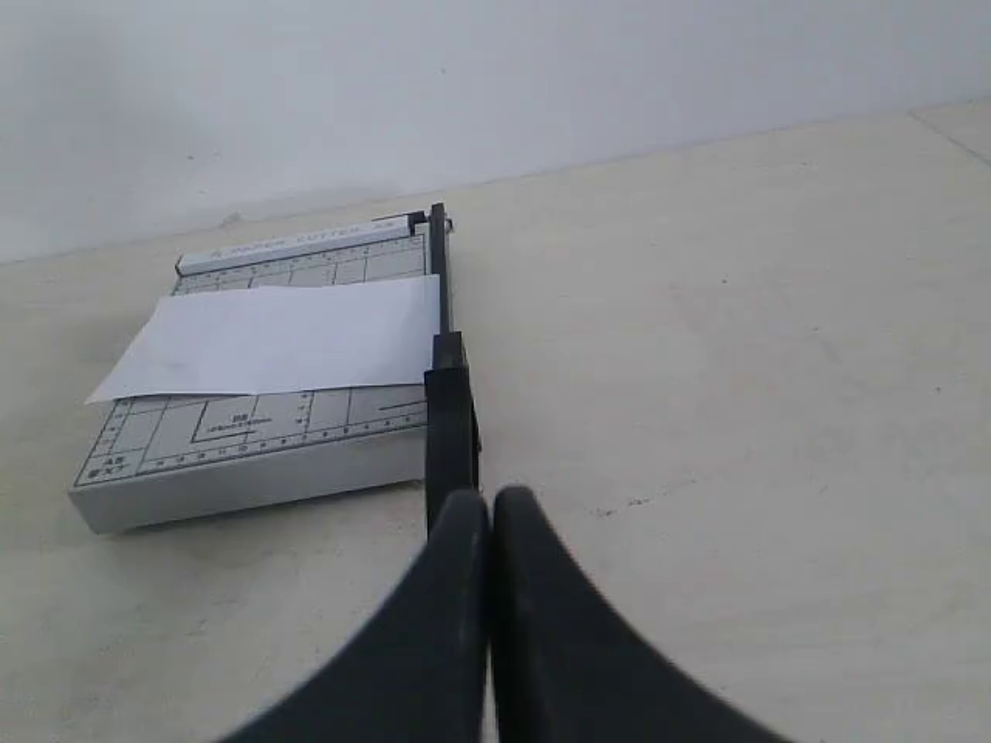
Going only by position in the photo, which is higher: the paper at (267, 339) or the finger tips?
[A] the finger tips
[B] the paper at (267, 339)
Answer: B
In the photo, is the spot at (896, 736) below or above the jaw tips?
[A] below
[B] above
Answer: A
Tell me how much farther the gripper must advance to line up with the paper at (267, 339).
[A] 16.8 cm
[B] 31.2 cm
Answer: B
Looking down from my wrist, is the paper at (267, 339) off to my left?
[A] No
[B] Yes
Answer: B
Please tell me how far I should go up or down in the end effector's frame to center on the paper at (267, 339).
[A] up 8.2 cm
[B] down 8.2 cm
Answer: B
